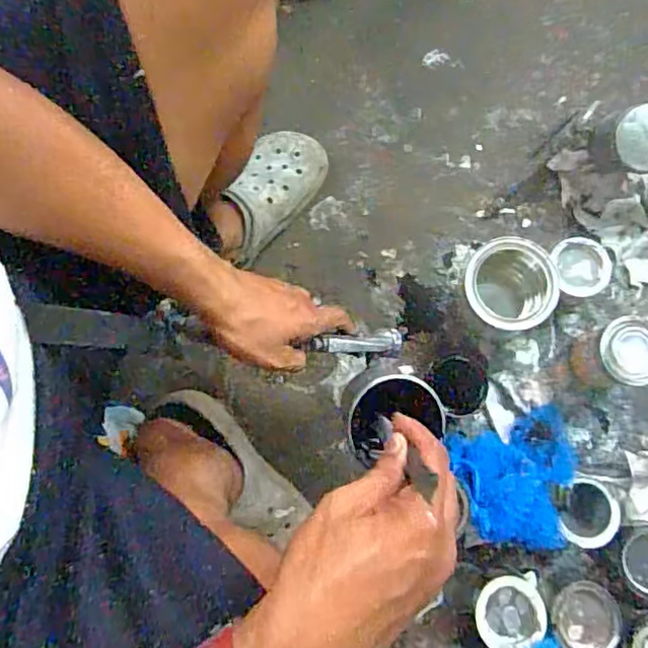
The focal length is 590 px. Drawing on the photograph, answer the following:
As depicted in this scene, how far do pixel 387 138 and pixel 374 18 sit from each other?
0.647 ft

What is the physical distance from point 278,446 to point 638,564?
43.6 centimetres

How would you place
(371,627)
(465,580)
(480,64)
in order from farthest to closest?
(480,64) → (465,580) → (371,627)

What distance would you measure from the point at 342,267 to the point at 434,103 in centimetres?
28.0

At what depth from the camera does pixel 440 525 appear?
33.4cm

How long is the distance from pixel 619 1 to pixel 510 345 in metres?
0.563

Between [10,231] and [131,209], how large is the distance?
75mm

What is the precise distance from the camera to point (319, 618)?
1.037 ft

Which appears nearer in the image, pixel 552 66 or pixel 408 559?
pixel 408 559

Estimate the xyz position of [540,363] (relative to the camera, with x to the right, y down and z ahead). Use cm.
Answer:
(28.3, 4.9, 75.8)

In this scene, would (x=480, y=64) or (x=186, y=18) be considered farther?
(x=480, y=64)

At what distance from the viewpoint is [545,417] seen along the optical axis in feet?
2.399

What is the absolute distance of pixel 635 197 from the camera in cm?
70.6

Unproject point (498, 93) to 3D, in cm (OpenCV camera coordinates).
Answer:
(25.7, -33.9, 81.7)

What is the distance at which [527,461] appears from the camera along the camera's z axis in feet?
2.226

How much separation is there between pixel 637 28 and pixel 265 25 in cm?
68.9

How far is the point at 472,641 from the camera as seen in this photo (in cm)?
70.5

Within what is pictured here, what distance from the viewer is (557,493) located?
0.657m

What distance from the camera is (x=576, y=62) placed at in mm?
813

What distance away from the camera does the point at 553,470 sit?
2.226ft

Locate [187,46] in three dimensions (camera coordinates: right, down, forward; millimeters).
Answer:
(-97, -200, 415)

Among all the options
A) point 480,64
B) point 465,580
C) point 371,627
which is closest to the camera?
point 371,627
